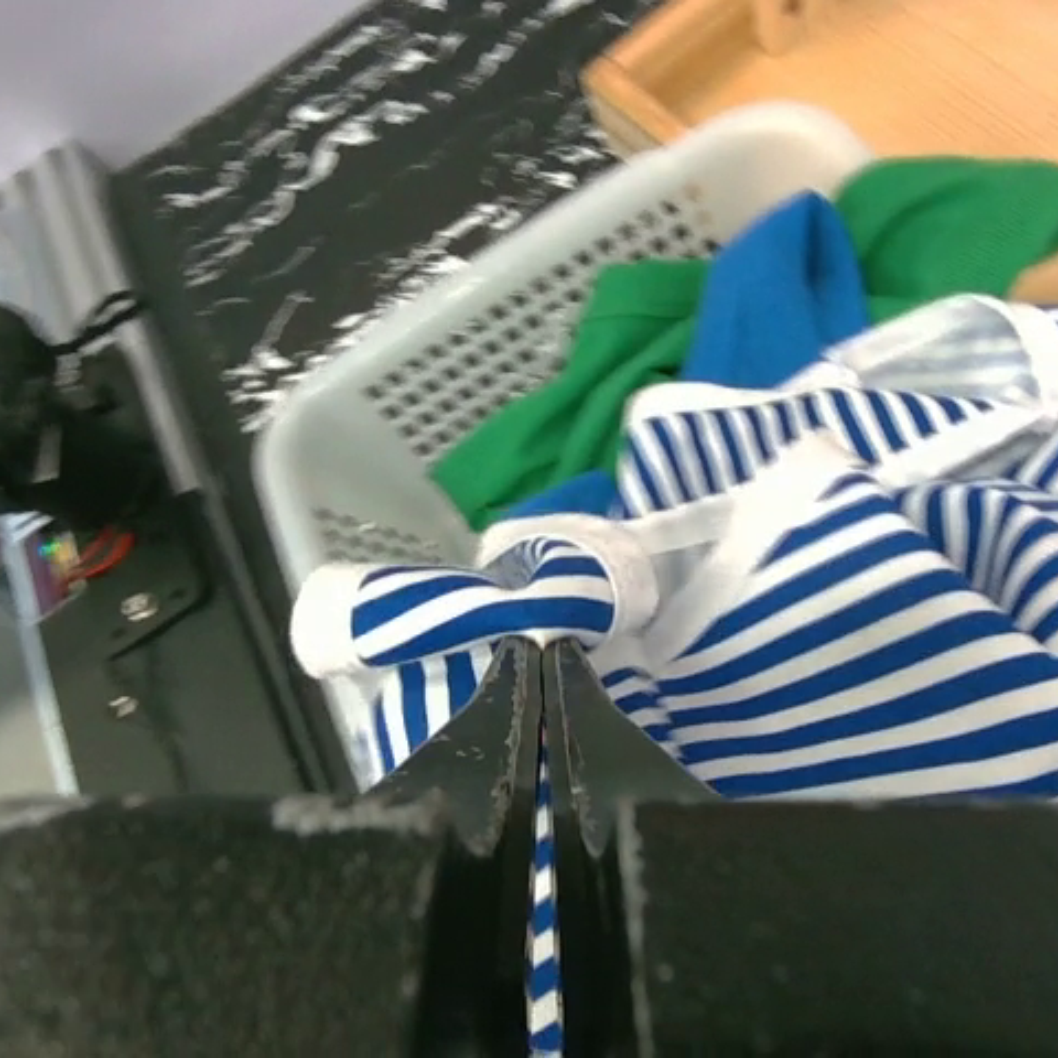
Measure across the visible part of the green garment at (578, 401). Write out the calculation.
Physical span ~ 14.4 cm
Opposite edges: (472, 526), (698, 260)
Span in pixels = sqrt((698 - 472)**2 + (526 - 260)**2) = 349 px
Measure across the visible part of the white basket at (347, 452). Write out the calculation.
Physical span ~ 25.5 cm
Opposite edges: (285, 572), (748, 106)
Span in pixels = sqrt((748 - 285)**2 + (572 - 106)**2) = 657 px
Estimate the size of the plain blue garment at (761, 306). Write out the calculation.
Physical span ~ 6.4 cm
Opposite edges: (690, 352), (851, 248)
Span in pixels = sqrt((851 - 690)**2 + (352 - 248)**2) = 192 px
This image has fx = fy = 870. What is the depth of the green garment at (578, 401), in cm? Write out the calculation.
Distance = focal length * physical span / span in pixels = 870 * 14.4 / 349 = 35.9 cm
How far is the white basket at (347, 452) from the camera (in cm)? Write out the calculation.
Distance = focal length * physical span / span in pixels = 870 * 25.5 / 657 = 33.8 cm
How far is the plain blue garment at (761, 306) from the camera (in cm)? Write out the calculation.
Distance = focal length * physical span / span in pixels = 870 * 6.4 / 192 = 29.0 cm
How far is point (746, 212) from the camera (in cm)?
35.5
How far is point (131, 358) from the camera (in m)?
0.534
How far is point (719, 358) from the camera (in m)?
0.293
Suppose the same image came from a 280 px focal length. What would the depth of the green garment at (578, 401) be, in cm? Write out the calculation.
Distance = focal length * physical span / span in pixels = 280 * 14.4 / 349 = 11.6 cm
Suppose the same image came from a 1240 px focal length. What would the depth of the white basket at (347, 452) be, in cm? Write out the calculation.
Distance = focal length * physical span / span in pixels = 1240 * 25.5 / 657 = 48.1 cm
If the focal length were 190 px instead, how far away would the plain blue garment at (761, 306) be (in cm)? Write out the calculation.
Distance = focal length * physical span / span in pixels = 190 * 6.4 / 192 = 6.3 cm
